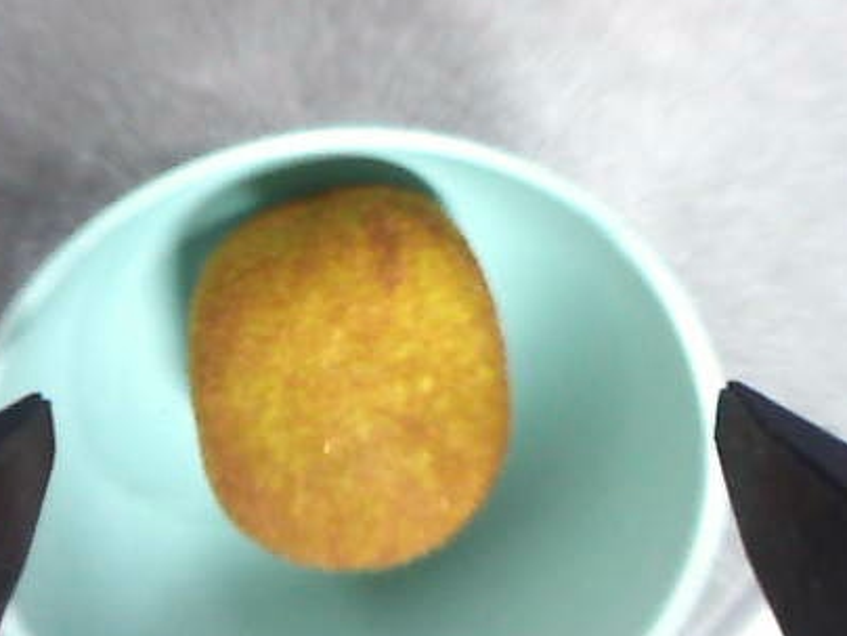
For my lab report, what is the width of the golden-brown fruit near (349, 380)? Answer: 56 mm
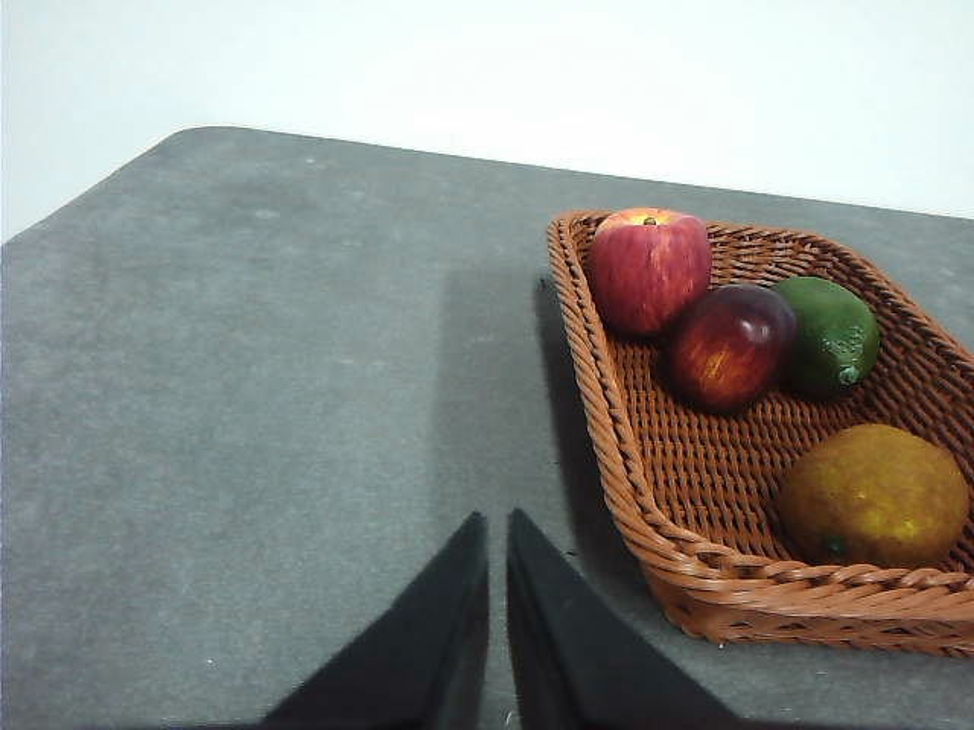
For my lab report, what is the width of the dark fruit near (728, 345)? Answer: 68 mm
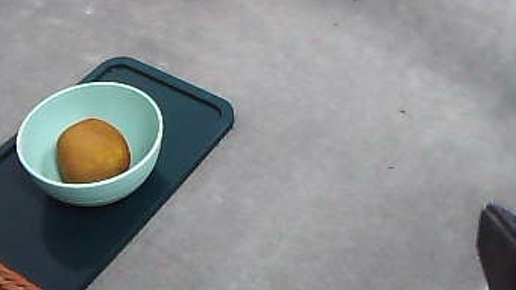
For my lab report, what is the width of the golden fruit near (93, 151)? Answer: 60 mm
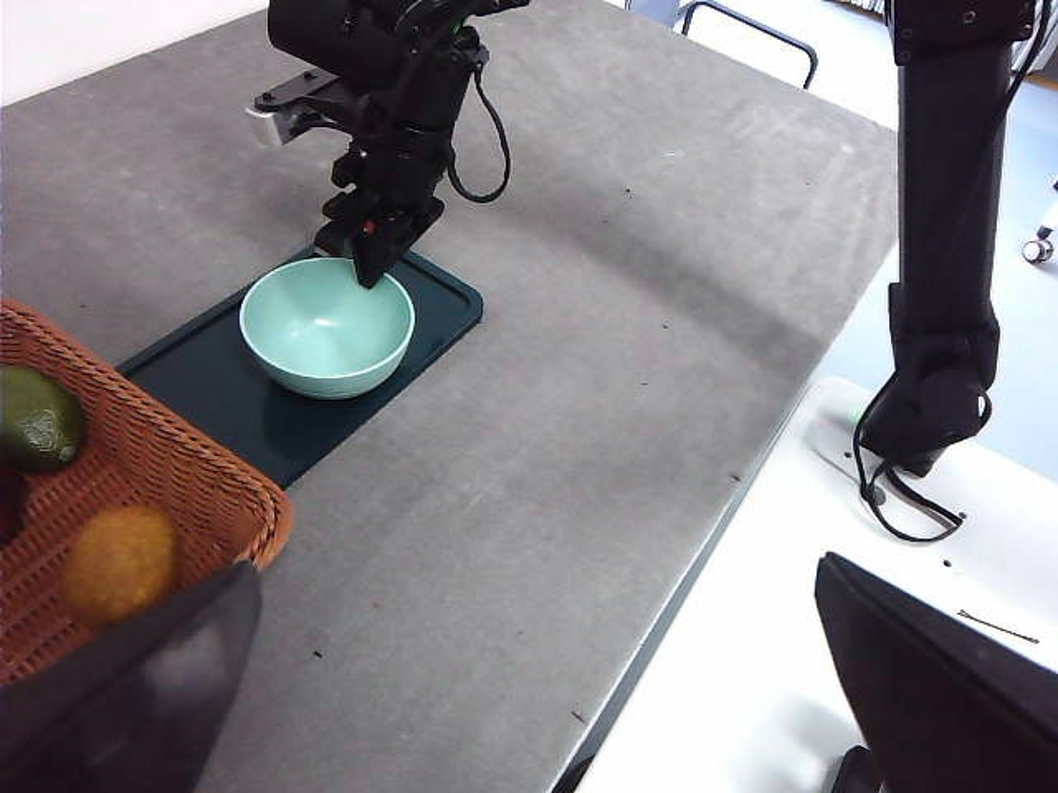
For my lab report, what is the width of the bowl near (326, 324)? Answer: 126 mm
